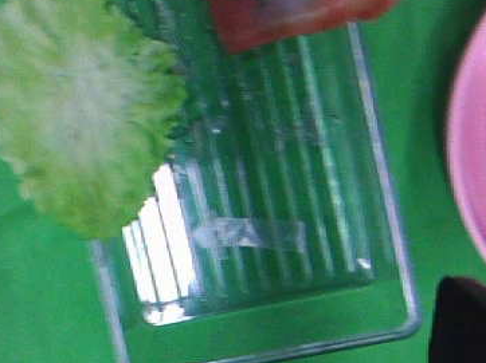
**Question:** Quick one: lateral offset from the jaws to the lettuce at pixel (75, 117) (m)?
**Answer:** 0.053 m to the left

**Question:** In order to align with the plate at pixel (477, 130), should the arm translate left or right?
**Answer:** right

**Question:** By how much should the gripper move forward to bring its tips level with the plate at pixel (477, 130) (m)?
**Answer:** 0.194 m

